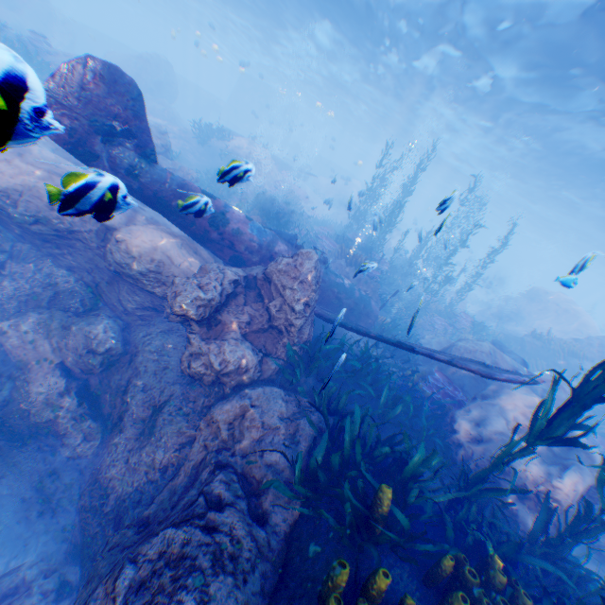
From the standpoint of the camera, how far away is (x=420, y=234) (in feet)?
38.2

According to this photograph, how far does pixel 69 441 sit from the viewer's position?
7.24m

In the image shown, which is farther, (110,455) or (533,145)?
(533,145)

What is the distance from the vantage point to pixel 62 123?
5.59 metres

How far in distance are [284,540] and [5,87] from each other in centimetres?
466

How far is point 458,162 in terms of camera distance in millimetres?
34250

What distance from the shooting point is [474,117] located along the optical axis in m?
22.2

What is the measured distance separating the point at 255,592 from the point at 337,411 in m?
2.96

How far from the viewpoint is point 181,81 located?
133 ft

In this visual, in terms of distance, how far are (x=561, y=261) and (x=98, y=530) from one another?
7358 cm

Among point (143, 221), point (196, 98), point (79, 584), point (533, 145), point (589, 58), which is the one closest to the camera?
point (79, 584)

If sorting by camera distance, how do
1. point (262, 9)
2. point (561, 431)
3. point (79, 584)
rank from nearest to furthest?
1. point (561, 431)
2. point (79, 584)
3. point (262, 9)

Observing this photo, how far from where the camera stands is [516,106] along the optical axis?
704 inches

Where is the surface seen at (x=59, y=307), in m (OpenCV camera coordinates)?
(-6.60, 0.14, 8.20)

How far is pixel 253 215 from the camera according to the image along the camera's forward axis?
1638 centimetres

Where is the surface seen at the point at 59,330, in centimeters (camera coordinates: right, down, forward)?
(-603, 69, 749)

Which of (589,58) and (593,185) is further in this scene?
(593,185)

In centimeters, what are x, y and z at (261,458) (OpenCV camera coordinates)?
(-63, 239, 463)

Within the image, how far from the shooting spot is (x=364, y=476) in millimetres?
4574

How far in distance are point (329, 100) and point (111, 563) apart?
158 ft

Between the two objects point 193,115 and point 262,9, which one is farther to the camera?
point 193,115

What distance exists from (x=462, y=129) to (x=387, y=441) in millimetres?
28870

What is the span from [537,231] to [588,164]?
2953 cm
